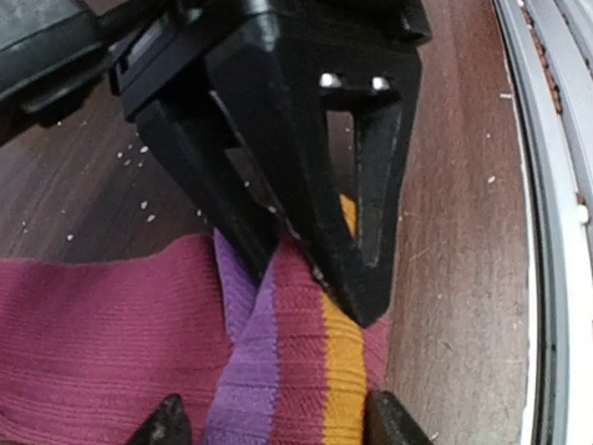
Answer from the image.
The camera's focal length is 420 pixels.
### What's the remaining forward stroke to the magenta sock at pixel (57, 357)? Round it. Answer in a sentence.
For the fingertips to be even with the magenta sock at pixel (57, 357), the arm must advance 4 cm.

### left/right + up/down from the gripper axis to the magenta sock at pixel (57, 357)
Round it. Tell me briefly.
Go 8 cm left and 3 cm down.

